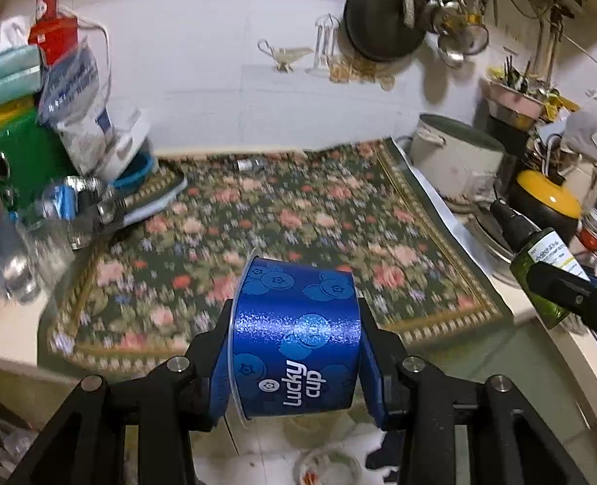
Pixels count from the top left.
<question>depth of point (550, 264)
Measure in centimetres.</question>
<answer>About 12.0 centimetres.</answer>
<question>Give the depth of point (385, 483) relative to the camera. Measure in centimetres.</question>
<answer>About 75.8 centimetres.</answer>
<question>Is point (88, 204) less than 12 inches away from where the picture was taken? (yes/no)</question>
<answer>No.</answer>
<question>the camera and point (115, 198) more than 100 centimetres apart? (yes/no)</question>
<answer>No.</answer>
